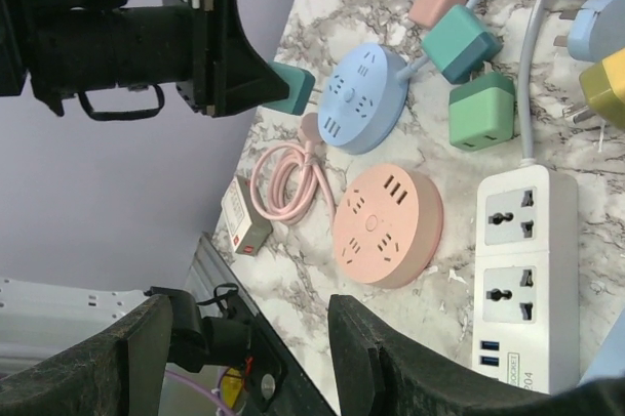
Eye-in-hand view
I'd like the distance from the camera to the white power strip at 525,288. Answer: The scene depth at the white power strip at 525,288 is 0.262m.
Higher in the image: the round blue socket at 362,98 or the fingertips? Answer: In the image, the round blue socket at 362,98 appears higher than the fingertips.
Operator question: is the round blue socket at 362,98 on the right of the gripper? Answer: Yes.
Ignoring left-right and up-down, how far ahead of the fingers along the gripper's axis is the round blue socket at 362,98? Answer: Only counting the approach direction, the round blue socket at 362,98 is forward of the fingertip plane by 0.309m.
